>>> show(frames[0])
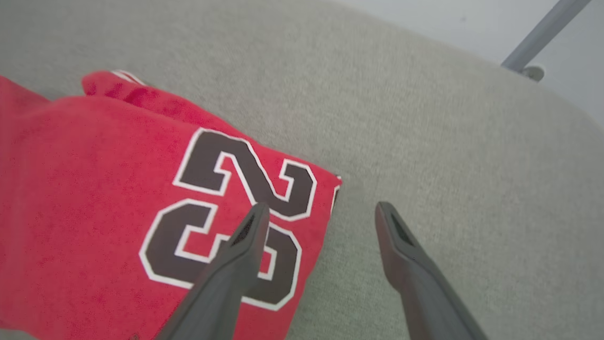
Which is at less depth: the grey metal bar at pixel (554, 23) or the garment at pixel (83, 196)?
garment
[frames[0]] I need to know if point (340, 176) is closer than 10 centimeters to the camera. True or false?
false
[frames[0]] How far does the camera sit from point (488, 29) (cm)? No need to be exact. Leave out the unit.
44
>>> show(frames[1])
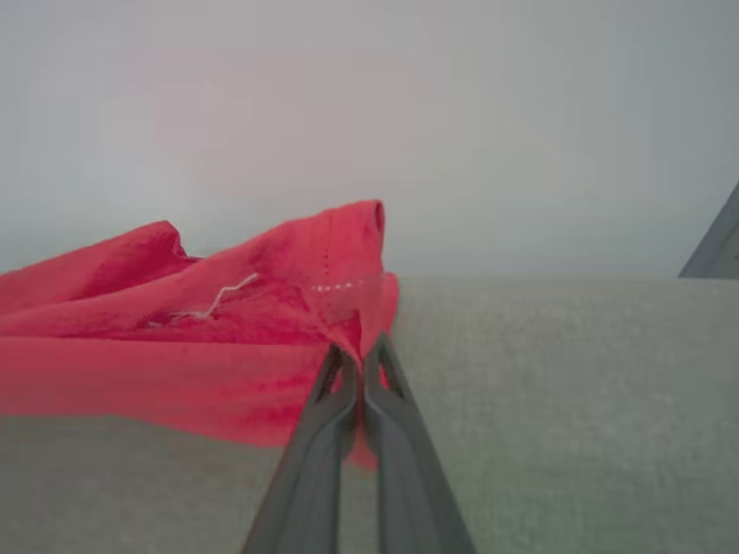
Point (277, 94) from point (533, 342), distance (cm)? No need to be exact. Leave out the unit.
29
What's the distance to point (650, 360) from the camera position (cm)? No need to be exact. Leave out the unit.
18
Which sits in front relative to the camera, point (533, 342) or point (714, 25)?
point (533, 342)
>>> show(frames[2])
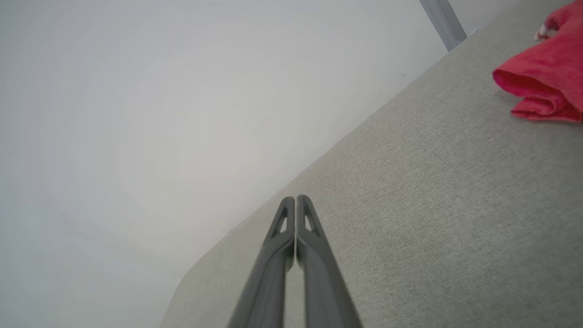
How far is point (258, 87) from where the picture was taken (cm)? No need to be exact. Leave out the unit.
53
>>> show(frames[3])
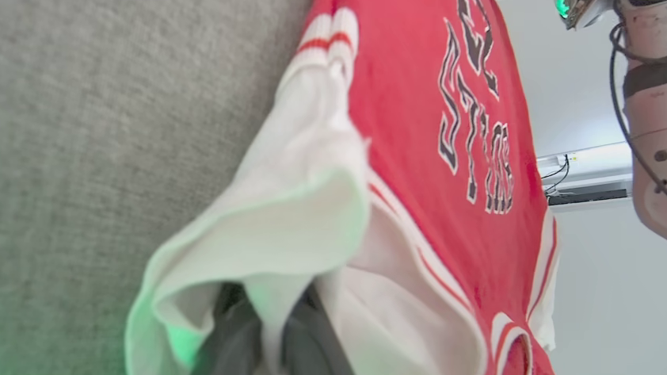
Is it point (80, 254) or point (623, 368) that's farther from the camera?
point (623, 368)
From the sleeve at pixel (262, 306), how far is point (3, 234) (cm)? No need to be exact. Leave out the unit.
5
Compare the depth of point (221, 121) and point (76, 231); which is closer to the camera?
point (76, 231)
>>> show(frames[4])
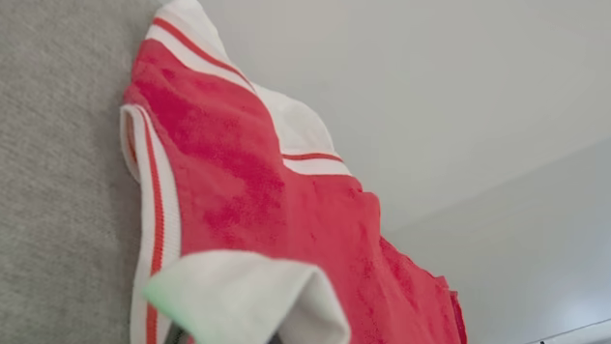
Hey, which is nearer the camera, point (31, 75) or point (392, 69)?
point (31, 75)
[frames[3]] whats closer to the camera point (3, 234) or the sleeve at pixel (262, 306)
point (3, 234)
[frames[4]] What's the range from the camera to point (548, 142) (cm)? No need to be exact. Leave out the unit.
72
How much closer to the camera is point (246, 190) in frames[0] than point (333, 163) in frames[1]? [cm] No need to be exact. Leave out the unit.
22
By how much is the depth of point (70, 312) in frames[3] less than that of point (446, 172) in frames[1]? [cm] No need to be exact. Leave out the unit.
31
